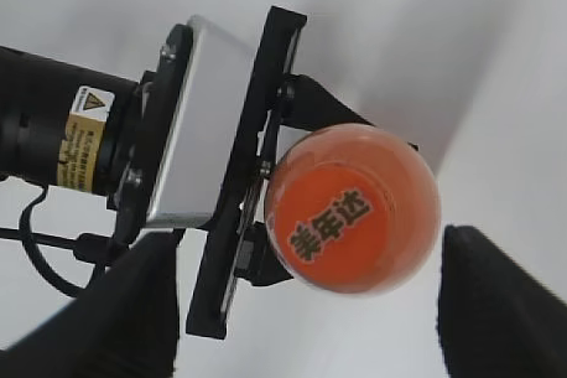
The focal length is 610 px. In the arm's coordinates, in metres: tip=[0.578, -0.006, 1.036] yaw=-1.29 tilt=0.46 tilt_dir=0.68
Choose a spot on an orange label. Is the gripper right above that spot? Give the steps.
Orange label: pixel (329, 229)
Where the gripper would land: (331, 250)
Gap right in the image ≈ -0.001 m
Gap up in the image ≈ 0.005 m
Image right, in the arm's axes = (cos(yaw), sin(yaw)) = (cos(-1.29), sin(-1.29)) = (0.277, -0.961)
Image up, in the arm's axes = (-sin(yaw), cos(yaw)) = (0.961, 0.277)
Move = gap right × image right + gap up × image up = -0.001 × (0.277, -0.961) + 0.005 × (0.961, 0.277) = (0.005, 0.002) m
Goal = tip + move = (0.578, -0.006) + (0.005, 0.002) = (0.583, -0.004) m
Distance to move = √(0.005² + 0.002²) = 0.005 m
Lined up (within 0.02 m)? 0.005 < 0.02, so yes
